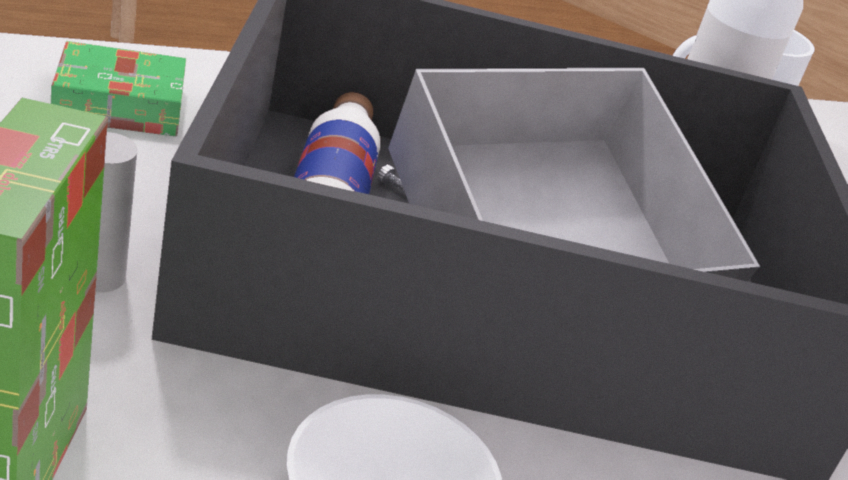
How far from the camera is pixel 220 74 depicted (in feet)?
2.163

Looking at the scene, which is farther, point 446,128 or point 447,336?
point 446,128

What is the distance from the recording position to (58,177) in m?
0.441

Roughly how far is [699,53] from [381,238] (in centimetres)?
43.1

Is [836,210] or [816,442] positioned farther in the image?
[836,210]

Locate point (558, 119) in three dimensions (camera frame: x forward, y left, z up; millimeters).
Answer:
(806, -96, 86)

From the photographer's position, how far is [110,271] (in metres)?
0.656

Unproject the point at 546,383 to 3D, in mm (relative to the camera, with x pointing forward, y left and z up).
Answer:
(633, -69, -81)

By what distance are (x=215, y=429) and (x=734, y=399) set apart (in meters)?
0.286

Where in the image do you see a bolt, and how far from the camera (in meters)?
(389, 177), 0.818 meters

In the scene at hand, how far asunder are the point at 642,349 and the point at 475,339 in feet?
0.299

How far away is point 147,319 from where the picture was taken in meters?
0.651

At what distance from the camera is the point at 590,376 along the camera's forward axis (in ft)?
2.061

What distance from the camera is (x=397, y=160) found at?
0.764m

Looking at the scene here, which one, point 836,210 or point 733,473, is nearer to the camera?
point 733,473

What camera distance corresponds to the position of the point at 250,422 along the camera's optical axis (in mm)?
602

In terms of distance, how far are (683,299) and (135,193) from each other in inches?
14.59

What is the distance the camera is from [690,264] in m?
0.754
